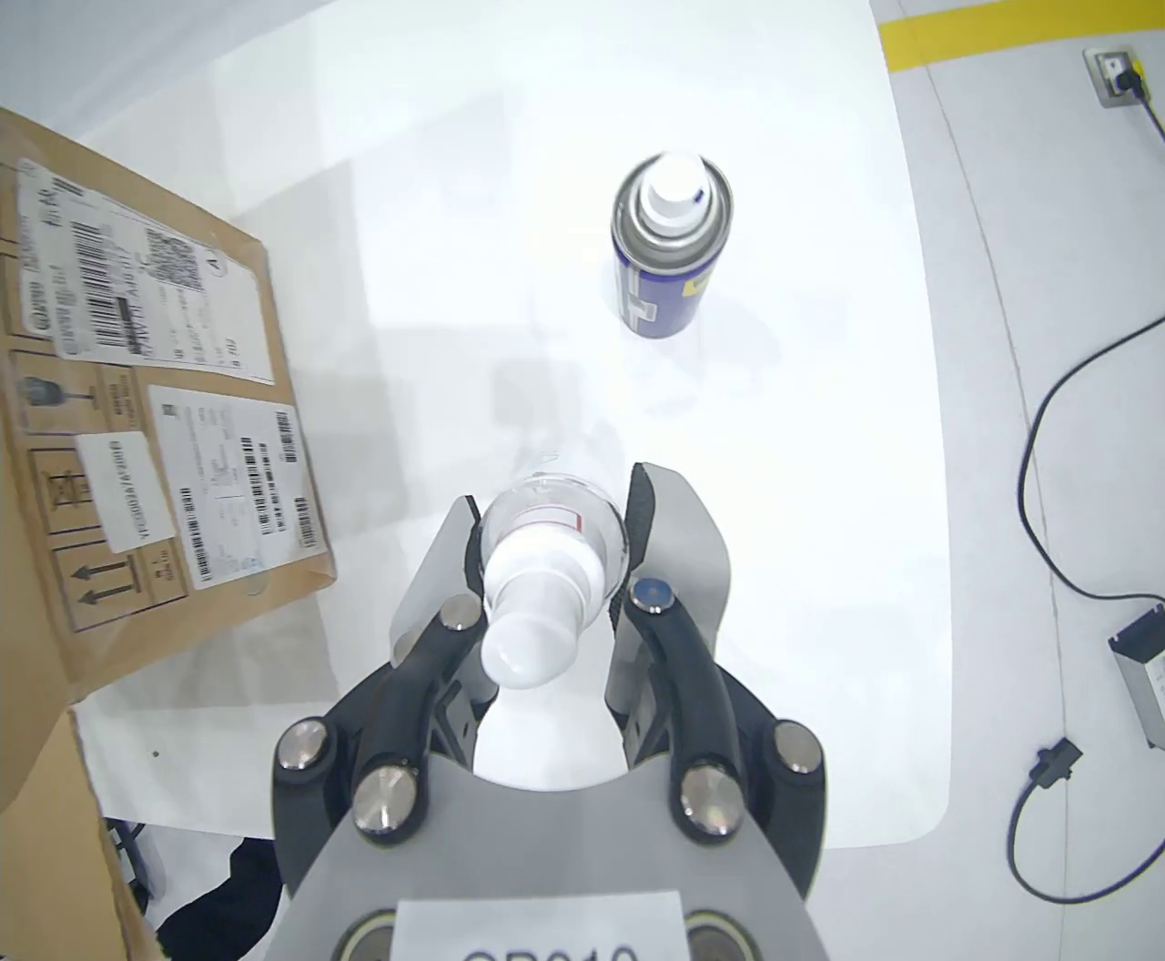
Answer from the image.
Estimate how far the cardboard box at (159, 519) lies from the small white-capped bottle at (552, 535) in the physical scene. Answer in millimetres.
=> 210 mm.
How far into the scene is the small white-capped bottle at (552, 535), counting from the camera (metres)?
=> 0.091 m.
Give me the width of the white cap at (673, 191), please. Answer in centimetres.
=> 2.3 cm.
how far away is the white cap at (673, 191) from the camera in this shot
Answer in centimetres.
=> 13.8 cm.
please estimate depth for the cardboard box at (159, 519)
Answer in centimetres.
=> 19.3 cm.
